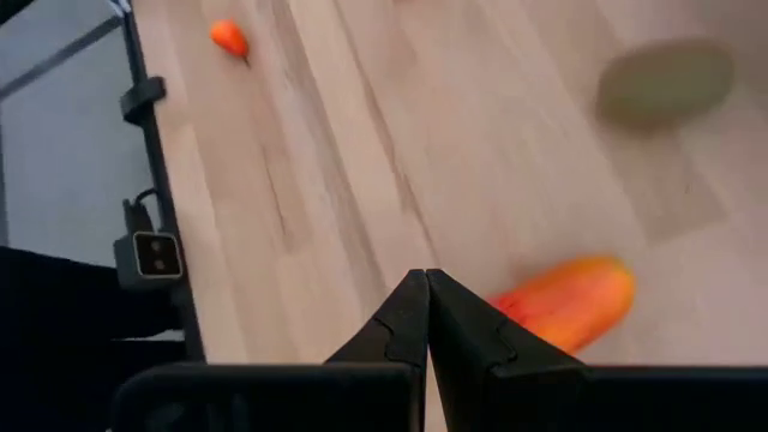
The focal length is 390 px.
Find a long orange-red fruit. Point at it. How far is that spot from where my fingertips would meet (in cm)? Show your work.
Where the fingertips would meet: at (423, 286), depth ≈ 10.9 cm
Long orange-red fruit: at (571, 301), depth ≈ 22.5 cm
Ahead = object depth - fingertip depth = 22.5 - 10.9 = 11.6 cm
Right of the fingertips ≈ 9.8 cm
Down from the fingertips ≈ 2.9 cm
Distance = sqrt(ahead^2 + right^2 + down^2) = sqrt(11.6^2 + 9.8^2 + 2.9^2) = 15.5 cm
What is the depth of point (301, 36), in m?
0.375
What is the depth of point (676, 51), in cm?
23.8
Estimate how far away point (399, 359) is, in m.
0.059
